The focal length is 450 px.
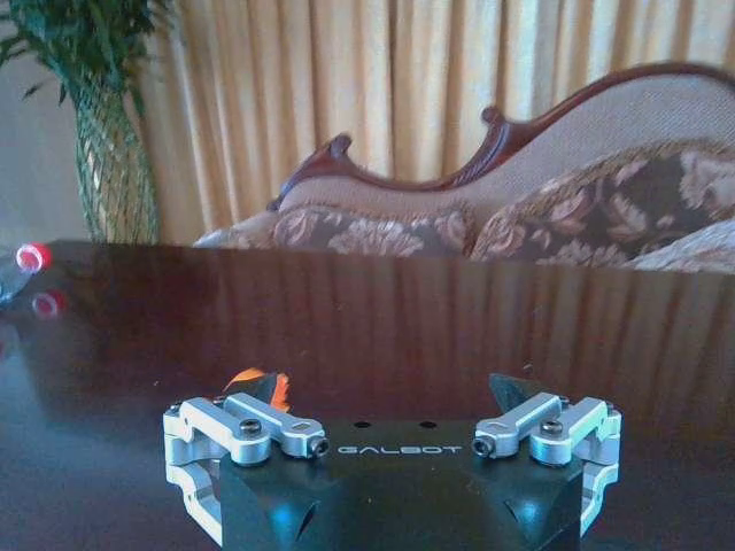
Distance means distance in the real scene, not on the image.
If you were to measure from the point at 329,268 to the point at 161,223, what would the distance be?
2.520m

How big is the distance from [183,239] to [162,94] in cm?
81.0

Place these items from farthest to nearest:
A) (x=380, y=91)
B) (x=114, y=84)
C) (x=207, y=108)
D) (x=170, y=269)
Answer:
1. (x=207, y=108)
2. (x=380, y=91)
3. (x=114, y=84)
4. (x=170, y=269)

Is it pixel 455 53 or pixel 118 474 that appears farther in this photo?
pixel 455 53

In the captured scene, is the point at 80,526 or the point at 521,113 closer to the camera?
the point at 80,526

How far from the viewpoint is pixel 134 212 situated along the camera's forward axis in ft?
6.704

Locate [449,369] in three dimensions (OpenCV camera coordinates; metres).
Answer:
(0.064, 0.066, 0.330)

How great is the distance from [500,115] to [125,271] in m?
1.387

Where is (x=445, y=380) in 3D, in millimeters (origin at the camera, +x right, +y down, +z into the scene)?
(58, 72, 318)

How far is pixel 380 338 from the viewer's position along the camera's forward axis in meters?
0.377

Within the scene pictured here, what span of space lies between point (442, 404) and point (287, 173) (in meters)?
2.274

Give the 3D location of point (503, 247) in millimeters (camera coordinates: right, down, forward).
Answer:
(434, -97, 1388)

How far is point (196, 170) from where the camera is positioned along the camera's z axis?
253.7 centimetres

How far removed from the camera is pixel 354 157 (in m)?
2.280

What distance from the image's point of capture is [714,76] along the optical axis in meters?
1.348

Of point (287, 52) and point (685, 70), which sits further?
point (287, 52)

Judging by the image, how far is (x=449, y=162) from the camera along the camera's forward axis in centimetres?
218.2

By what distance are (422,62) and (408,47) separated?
9.4 centimetres

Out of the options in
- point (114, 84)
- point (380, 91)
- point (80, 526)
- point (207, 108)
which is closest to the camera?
point (80, 526)

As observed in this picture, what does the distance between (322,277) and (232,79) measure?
7.150ft

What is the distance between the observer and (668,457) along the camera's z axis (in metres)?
0.241

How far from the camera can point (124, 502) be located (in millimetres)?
234

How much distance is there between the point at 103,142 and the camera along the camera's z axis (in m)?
1.844
